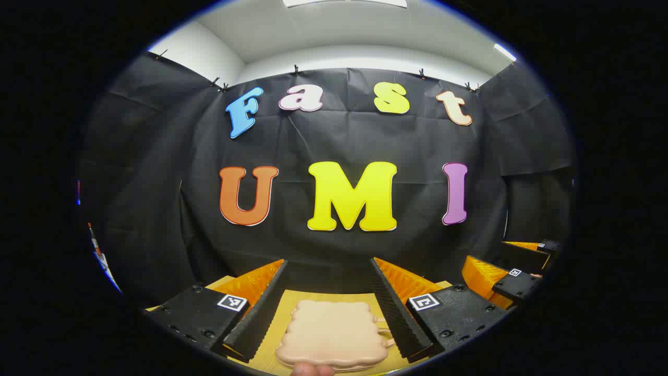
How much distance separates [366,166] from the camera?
63.5 centimetres

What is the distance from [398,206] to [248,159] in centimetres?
67.5

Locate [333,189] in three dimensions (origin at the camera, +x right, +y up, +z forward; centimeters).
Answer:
(0.0, 0.1, 62.1)

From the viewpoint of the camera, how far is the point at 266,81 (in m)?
0.721

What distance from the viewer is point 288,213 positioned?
62.0 cm

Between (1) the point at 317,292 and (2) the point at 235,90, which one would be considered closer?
(1) the point at 317,292

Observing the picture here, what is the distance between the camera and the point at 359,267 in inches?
22.93

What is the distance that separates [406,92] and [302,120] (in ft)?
1.917

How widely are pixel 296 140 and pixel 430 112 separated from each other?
0.690 meters

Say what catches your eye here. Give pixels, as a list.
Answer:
- small beige suitcase (333, 334)
- wooden table (282, 318)

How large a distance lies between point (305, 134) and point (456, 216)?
792 millimetres

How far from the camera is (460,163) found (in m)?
0.605

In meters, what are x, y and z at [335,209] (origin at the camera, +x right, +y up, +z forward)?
(0.007, -0.083, 0.615)

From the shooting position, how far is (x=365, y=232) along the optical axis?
0.595m

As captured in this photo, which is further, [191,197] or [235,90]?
[235,90]

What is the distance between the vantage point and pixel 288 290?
555 millimetres

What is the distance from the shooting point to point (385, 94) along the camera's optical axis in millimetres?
685
